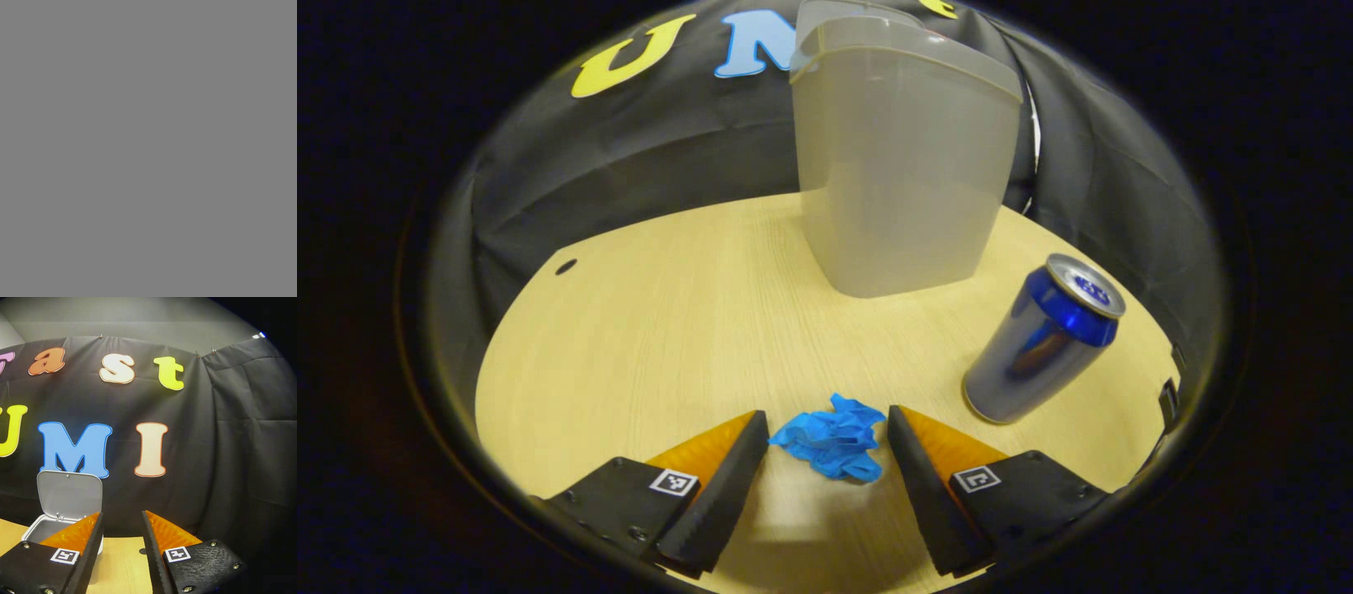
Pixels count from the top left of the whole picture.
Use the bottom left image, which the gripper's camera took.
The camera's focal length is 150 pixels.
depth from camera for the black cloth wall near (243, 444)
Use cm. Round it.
62
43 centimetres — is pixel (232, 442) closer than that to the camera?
no
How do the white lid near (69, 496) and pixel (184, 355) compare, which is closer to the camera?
white lid near (69, 496)
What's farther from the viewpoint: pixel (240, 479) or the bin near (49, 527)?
pixel (240, 479)
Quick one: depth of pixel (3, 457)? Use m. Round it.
0.43
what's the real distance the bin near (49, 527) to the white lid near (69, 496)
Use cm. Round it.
15
